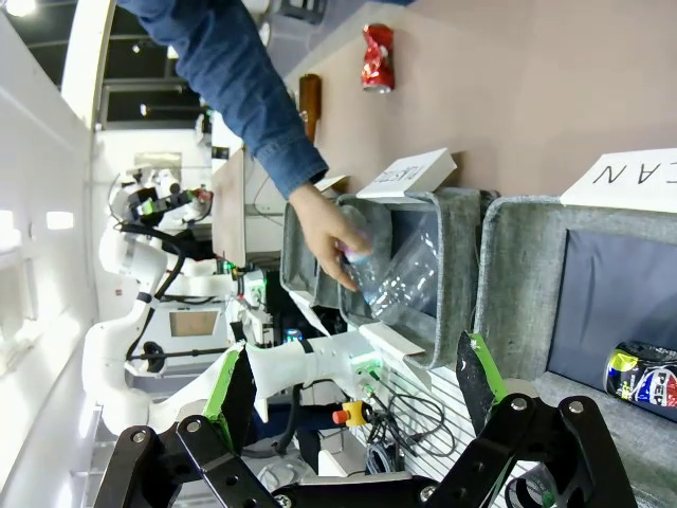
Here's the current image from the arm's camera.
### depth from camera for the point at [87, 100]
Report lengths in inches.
174.5 inches.

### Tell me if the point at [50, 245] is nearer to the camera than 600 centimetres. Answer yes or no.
Yes.

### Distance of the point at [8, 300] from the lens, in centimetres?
205.6 centimetres.

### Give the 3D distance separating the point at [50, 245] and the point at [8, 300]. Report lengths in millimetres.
1246 millimetres.

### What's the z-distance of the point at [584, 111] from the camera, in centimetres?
32.3 centimetres.

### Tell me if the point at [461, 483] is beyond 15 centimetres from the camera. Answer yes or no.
No.

